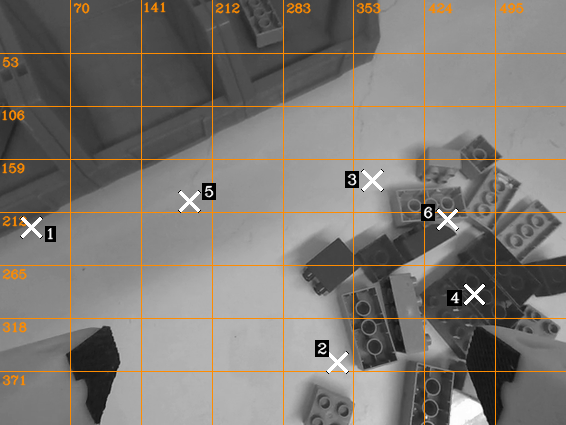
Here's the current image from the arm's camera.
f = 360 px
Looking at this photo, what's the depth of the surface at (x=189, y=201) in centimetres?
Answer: 35.2 cm or so.
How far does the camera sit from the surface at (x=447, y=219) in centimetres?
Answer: Its depth is about 33.2 cm.
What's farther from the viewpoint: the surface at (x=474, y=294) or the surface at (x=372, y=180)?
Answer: It's the surface at (x=372, y=180).
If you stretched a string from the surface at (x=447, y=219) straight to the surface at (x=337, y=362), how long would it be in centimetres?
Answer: They're about 16.6 cm apart.
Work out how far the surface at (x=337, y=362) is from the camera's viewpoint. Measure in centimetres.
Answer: That's 31.0 cm.
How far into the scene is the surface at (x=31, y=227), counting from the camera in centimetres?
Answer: It's about 34.0 cm away.
